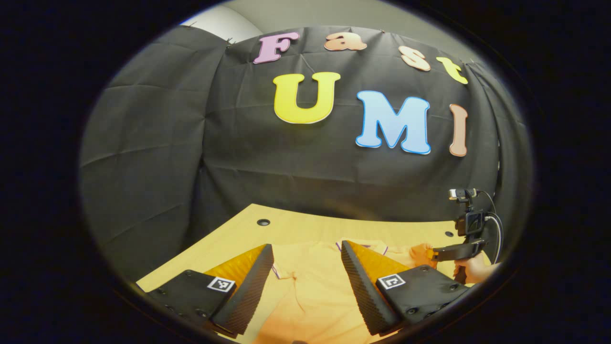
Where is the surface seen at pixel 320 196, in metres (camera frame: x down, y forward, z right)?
(0.114, 0.737, 0.072)

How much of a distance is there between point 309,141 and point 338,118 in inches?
7.70

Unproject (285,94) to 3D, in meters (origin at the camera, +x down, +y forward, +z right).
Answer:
(-0.506, 0.726, -0.108)

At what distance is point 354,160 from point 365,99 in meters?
0.365

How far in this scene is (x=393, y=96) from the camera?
1.904ft

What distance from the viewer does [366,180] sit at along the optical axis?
673 millimetres

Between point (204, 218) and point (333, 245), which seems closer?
point (333, 245)

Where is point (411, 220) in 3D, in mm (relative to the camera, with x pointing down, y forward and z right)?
(261, 621, 547)

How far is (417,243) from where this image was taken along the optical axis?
1.415 feet

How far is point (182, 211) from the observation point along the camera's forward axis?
70.2 cm

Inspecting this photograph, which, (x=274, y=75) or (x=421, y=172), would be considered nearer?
(x=421, y=172)

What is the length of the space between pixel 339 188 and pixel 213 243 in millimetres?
601

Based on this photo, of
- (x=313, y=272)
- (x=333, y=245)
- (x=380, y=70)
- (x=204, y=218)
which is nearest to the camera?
(x=313, y=272)

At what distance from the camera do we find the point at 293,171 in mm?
757

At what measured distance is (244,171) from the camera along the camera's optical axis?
2.666ft

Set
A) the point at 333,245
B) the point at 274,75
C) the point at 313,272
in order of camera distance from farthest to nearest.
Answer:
the point at 274,75
the point at 333,245
the point at 313,272

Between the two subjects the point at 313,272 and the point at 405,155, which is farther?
the point at 405,155

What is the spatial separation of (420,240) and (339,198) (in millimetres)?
452

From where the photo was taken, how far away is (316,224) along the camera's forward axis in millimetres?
622

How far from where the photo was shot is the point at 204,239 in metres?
0.418

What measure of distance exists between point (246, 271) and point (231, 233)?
50.3 centimetres

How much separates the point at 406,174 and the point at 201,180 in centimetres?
121.8

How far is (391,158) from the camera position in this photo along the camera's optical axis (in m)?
0.629
